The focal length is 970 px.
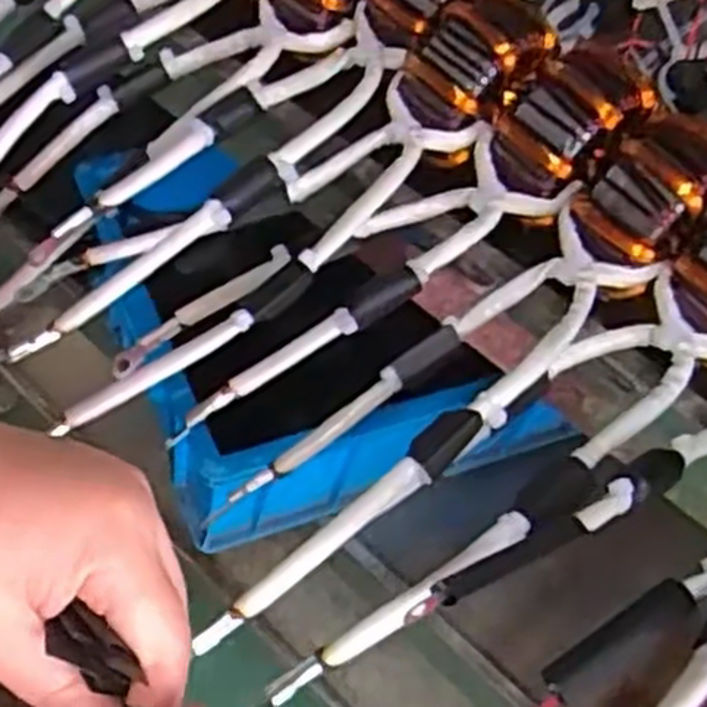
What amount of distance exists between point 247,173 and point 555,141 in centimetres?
13.5

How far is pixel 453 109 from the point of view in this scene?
1.479 feet

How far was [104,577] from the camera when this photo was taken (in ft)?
0.85

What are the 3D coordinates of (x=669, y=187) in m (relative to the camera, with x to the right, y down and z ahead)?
(0.125, -0.067, 0.416)

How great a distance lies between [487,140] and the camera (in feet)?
1.51

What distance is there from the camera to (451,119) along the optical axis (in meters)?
0.45

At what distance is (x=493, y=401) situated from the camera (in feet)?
1.27

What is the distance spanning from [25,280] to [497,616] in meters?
0.52

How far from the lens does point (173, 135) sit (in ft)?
1.49

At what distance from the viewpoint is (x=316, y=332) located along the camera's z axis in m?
0.42

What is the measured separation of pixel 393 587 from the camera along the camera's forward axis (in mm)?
804

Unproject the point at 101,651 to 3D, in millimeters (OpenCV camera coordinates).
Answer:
(-68, 80, 254)

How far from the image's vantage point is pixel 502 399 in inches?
15.30

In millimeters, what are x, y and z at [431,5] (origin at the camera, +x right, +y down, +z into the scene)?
(35, -166, 475)

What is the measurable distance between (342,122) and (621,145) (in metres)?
0.12

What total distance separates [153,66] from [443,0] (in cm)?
14.8
